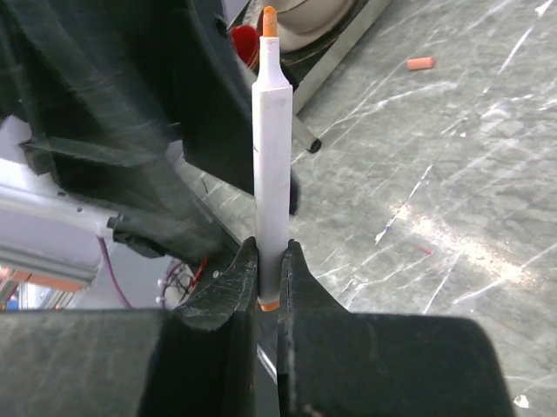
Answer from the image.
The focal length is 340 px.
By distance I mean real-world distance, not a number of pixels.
Question: Next, the distance between the spot at column 107, row 226 and the spot at column 126, row 59.
Answer: approx. 324 mm

Question: What depth does the camera see the spot at column 126, row 59 at?
Answer: approx. 139 mm

Question: how much further is the spot at column 330, row 155 than the spot at column 418, row 281 from the cam
Answer: approx. 136 mm

Question: At what distance from the camera does the spot at column 373, row 168 appear?
Answer: approx. 409 mm

Question: Could you check if the spot at column 299, row 370 is closer to the camera than 20 mm? Answer yes or no.
Answer: no

